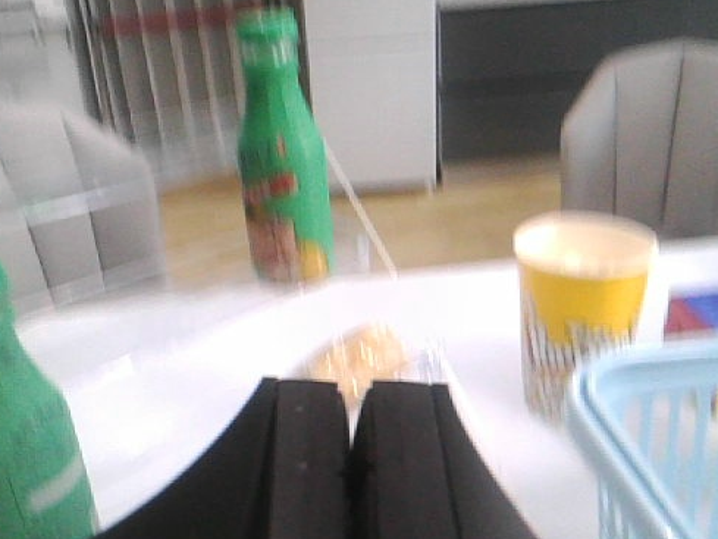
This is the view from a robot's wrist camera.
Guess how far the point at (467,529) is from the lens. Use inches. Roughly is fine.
About 3 in.
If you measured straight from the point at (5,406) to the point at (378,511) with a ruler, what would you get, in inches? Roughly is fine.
About 13 in.
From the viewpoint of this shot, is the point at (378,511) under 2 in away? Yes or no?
No.
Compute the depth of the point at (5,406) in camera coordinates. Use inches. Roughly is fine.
About 14 in.
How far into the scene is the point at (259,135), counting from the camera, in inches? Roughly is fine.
About 19 in.
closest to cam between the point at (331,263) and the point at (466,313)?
The point at (331,263).
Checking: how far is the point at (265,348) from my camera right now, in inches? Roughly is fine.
About 33 in.
